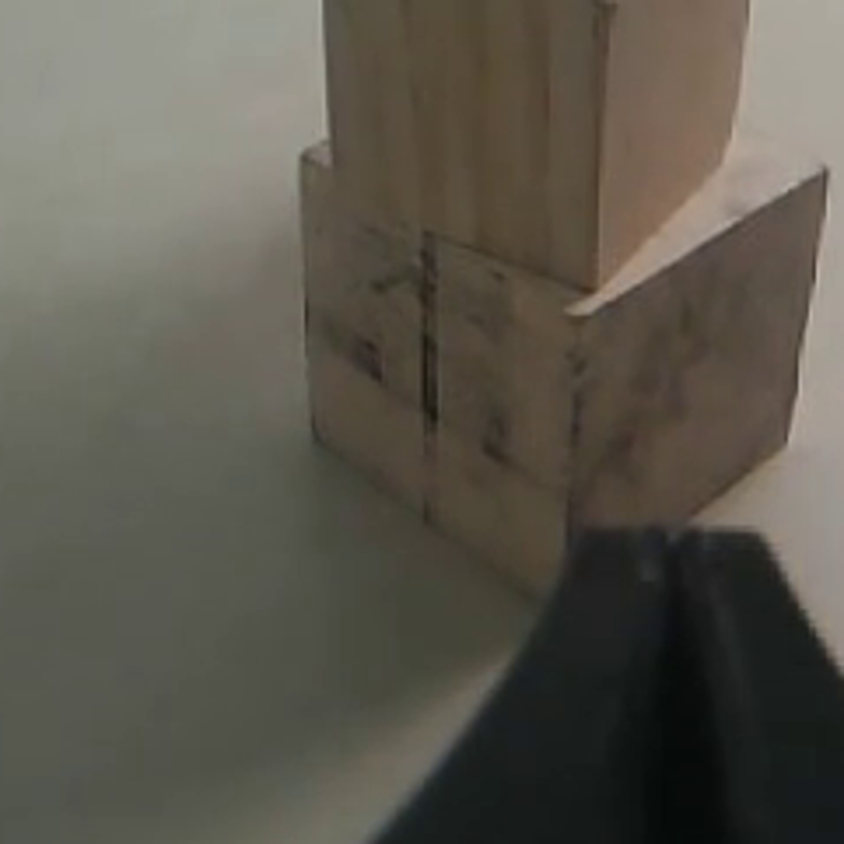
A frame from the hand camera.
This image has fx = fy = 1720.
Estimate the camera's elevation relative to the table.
~0.276 m
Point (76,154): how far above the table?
~0.000 m
